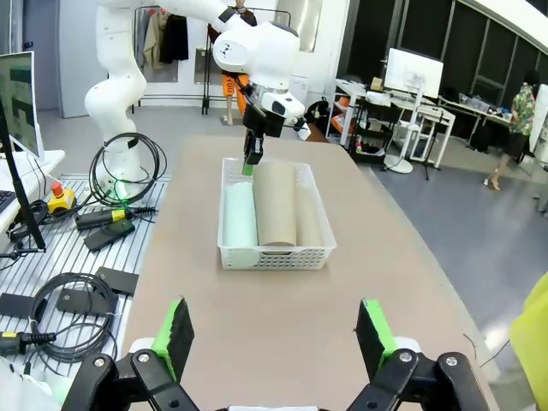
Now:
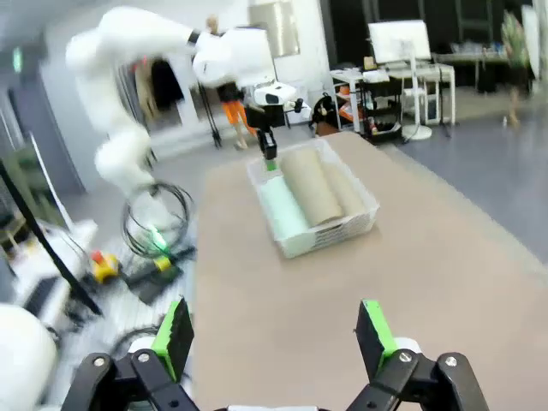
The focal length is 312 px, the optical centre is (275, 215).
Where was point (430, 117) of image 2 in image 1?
[415, 154]
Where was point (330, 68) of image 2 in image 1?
[337, 76]
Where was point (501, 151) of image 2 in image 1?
[472, 209]
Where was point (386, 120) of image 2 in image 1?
[373, 143]
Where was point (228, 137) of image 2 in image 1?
[216, 108]
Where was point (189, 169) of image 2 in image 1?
[169, 126]
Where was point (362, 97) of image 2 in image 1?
[358, 113]
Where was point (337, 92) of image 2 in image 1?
[336, 101]
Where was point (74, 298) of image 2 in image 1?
[20, 221]
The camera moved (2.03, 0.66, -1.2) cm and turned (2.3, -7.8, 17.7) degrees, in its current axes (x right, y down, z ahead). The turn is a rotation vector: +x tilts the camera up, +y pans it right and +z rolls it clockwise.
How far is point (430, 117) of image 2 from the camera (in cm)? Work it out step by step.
Same point in image 1: (415, 154)
Lens distortion: too large to triangulate
Depth by eye ≈ 321.8 cm
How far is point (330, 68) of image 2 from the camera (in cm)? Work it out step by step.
Same point in image 1: (337, 76)
Lens distortion: too large to triangulate
Depth by eye ≈ 402.2 cm
